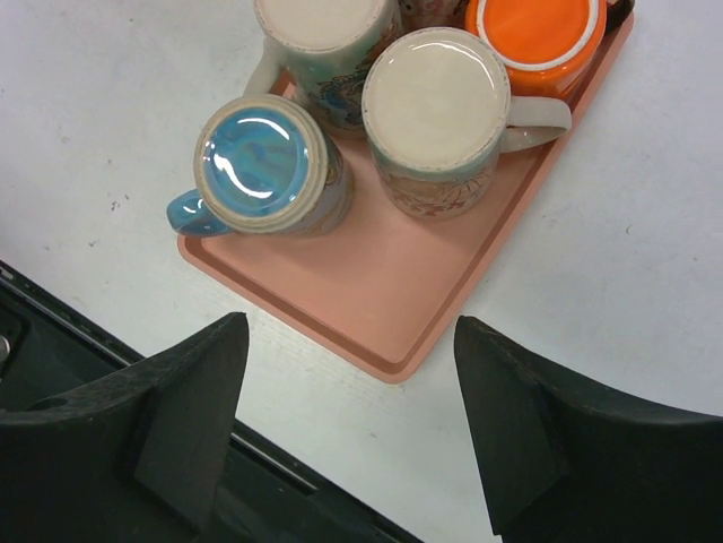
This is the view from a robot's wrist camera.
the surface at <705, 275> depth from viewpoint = 34.2 cm
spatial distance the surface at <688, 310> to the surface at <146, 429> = 39.8 cm
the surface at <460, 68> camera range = 21.9 cm
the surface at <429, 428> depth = 37.7 cm
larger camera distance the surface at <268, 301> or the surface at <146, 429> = the surface at <268, 301>
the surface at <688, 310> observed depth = 34.4 cm
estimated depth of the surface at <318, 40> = 23.1 cm
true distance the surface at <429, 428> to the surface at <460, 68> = 28.3 cm
